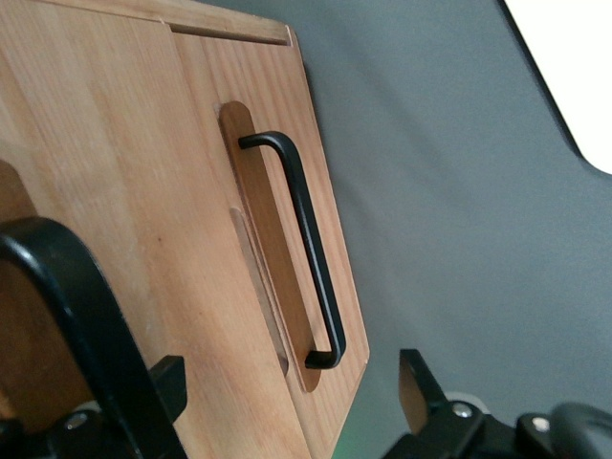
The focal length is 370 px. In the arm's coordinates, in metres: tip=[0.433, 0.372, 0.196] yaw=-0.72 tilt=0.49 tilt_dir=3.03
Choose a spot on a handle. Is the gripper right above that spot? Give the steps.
Handle: pixel (319, 359)
Going straight down, the gripper lands at: (394, 202)
Gap right in the picture ~ -0.021 m
Gap up in the picture ~ -0.081 m
Picture right, in the arm's axes = (cos(yaw), sin(yaw)) = (cos(-0.72), sin(-0.72)) = (0.752, -0.659)
Picture up, in the arm's axes = (-sin(yaw), cos(yaw)) = (0.659, 0.752)
Move = gap right * picture right + gap up * picture up = -0.021 * (0.752, -0.659) + (-0.081) * (0.659, 0.752) = (-0.069, -0.047) m
Target = tip + move = (0.433, 0.372) + (-0.069, -0.047) = (0.364, 0.325) m
Distance to move = sqrt((-0.069)**2 + (-0.047)**2) = 0.083 m
Lined up (within 0.02 m)? 0.083 >= 0.02, so no
